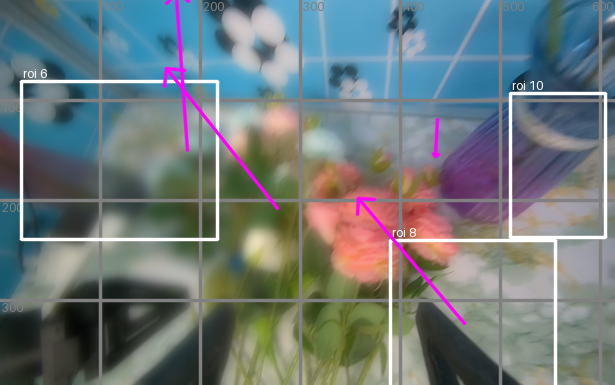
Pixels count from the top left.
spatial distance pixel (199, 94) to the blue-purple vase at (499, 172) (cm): 61.4
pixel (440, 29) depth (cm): 29.6
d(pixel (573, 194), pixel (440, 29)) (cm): 28.4
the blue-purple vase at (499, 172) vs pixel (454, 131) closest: blue-purple vase at (499, 172)
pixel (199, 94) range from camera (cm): 53.6
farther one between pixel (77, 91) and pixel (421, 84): pixel (77, 91)
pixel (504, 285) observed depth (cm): 27.5
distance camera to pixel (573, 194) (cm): 29.8
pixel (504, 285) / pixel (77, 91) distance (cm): 92.8
